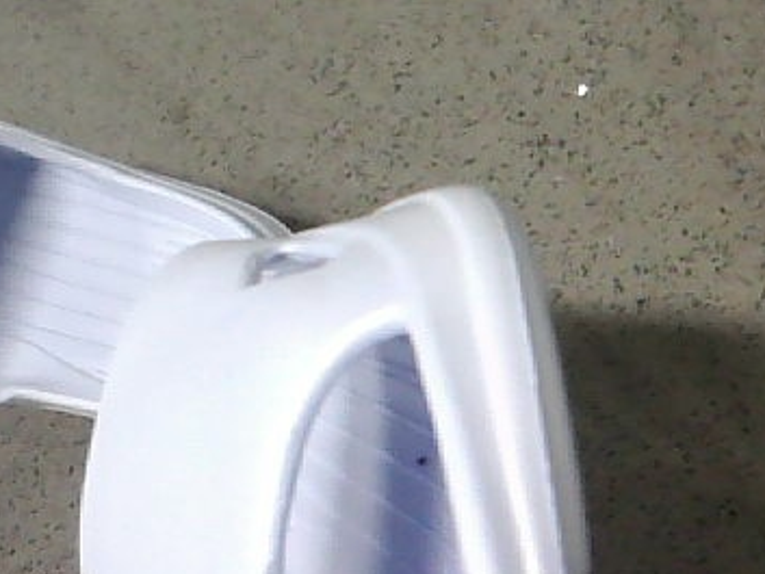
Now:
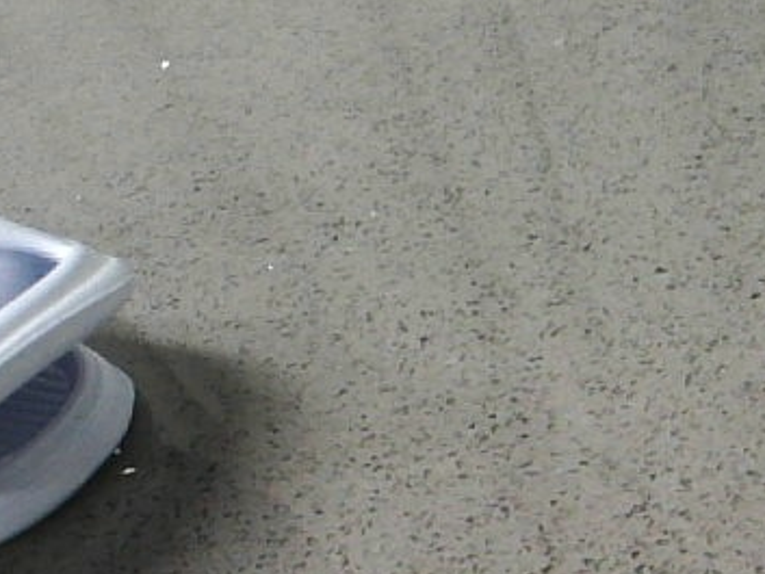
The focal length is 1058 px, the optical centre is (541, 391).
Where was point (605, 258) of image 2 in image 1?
out of view
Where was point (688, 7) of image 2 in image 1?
out of view
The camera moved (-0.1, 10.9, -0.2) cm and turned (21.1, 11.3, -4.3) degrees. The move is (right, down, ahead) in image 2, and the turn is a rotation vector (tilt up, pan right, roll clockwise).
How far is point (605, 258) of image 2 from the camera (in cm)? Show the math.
Same point in image 1: out of view, so can't triangulate
Depth ≈ 32.3 cm
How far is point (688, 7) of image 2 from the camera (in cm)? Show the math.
Same point in image 1: out of view, so can't triangulate
Depth ≈ 42.1 cm
